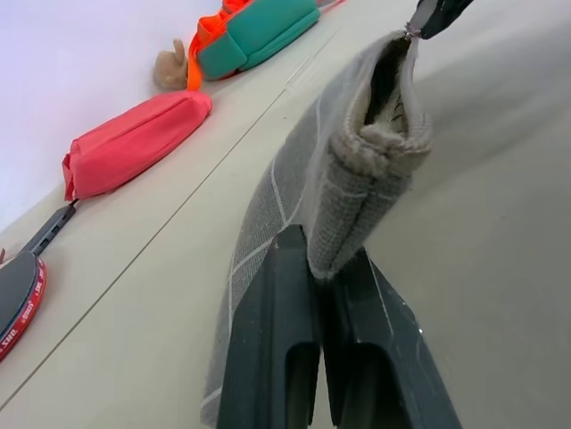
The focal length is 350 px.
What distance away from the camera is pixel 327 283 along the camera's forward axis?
0.067 m

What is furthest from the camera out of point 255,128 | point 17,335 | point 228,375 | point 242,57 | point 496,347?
point 242,57

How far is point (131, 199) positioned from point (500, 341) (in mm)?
367

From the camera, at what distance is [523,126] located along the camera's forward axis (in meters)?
0.187

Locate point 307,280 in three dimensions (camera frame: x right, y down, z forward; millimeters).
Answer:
(4, 12, 65)

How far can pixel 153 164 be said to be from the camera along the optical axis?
445 mm

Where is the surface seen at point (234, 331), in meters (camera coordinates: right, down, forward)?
(-0.008, 0.020, 0.060)

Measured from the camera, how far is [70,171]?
44.5 centimetres

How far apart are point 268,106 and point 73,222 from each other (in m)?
0.270

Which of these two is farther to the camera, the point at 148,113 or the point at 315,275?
the point at 148,113

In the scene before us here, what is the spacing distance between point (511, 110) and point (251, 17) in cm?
44.3

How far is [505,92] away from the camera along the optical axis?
0.215m

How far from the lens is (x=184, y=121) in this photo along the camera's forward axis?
17.90 inches

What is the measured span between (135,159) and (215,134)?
0.113 meters

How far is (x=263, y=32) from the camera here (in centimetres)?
54.3

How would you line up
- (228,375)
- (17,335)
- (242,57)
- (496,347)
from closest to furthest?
1. (228,375)
2. (496,347)
3. (17,335)
4. (242,57)

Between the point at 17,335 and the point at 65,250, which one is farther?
the point at 65,250

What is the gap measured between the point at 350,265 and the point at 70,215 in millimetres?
462

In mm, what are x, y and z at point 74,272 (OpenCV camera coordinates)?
(-186, 50, 311)

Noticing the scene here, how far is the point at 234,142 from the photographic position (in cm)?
35.9

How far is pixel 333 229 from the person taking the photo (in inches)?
2.44

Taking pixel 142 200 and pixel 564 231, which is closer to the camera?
pixel 564 231

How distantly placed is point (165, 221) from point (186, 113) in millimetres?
206
